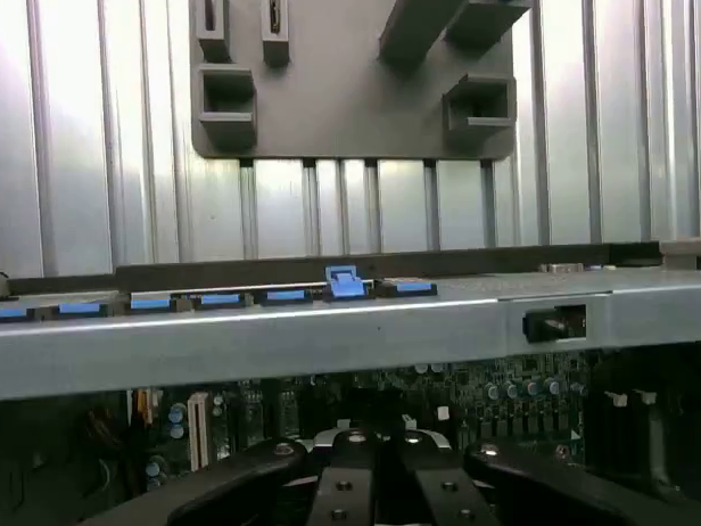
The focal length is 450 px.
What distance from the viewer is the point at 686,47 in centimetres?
32.4

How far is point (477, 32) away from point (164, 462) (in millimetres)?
330

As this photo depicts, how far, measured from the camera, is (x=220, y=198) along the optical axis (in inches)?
10.91

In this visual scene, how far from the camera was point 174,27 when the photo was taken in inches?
10.82

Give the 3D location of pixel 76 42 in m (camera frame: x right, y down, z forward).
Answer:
(-0.162, -0.131, 0.264)

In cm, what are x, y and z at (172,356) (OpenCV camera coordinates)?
(-4.5, 2.4, 11.2)

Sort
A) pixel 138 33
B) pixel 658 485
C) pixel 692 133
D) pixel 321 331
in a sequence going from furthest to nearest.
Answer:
pixel 692 133, pixel 658 485, pixel 138 33, pixel 321 331

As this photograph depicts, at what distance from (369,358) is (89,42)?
0.879 ft

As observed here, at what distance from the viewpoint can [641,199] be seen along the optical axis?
12.43 inches

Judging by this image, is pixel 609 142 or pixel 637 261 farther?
pixel 609 142

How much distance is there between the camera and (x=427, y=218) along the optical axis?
0.29 metres

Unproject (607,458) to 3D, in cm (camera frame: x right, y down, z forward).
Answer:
(16.8, 12.8, 29.0)

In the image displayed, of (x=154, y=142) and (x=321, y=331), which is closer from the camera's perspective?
(x=321, y=331)

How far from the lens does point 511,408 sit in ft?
0.92

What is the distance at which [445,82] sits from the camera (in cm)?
29.6

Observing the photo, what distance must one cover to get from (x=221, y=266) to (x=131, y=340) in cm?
15.7

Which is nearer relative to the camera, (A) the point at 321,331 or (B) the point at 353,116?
(A) the point at 321,331

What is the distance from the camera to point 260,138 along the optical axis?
0.28m

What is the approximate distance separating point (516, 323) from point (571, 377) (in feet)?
0.65

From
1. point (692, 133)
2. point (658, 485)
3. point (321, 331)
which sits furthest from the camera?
point (692, 133)

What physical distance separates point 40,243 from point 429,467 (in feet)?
0.85

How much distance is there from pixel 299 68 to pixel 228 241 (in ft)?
0.39

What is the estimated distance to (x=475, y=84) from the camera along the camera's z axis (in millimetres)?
265
